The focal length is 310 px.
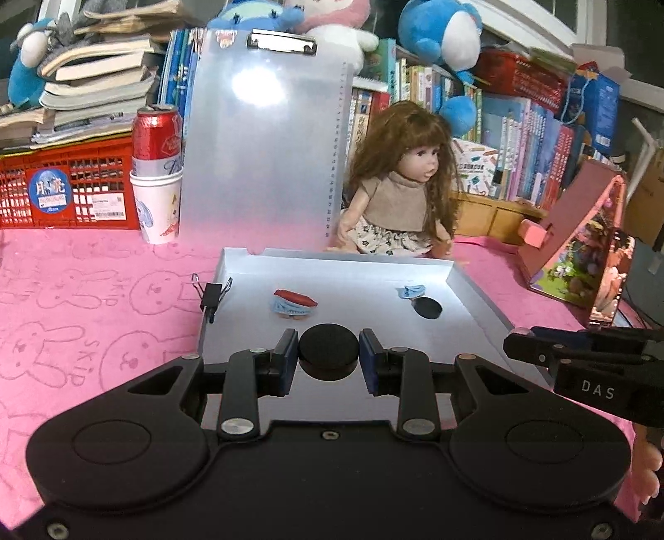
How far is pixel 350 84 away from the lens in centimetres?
39.7

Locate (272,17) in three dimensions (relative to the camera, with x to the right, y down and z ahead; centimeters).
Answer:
(-9.2, -38.6, 37.2)

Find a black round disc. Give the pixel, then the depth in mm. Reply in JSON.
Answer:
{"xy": [327, 351], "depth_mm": 127}

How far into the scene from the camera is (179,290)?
1.009ft

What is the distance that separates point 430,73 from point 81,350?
64.6 cm

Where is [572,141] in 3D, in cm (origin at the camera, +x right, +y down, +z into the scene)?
(59.0, -29.3, 53.7)

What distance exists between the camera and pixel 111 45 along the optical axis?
262 millimetres

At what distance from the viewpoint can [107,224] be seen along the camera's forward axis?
1.301 feet

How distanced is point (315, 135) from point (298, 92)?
6.9cm

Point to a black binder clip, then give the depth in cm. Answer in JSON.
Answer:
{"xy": [211, 293], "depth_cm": 25.9}

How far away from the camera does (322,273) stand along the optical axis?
14.35 inches

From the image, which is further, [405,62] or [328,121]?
[405,62]

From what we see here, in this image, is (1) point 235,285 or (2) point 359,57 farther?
(2) point 359,57

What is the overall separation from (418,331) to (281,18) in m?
0.486

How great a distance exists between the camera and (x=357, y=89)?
430 millimetres

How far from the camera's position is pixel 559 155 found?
0.561 metres

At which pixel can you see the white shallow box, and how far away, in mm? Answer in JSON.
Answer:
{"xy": [477, 291], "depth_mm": 348}

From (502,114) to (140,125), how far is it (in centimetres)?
64.7

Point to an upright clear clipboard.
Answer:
[265, 141]

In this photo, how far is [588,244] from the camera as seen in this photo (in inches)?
15.08

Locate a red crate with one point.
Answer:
[62, 187]
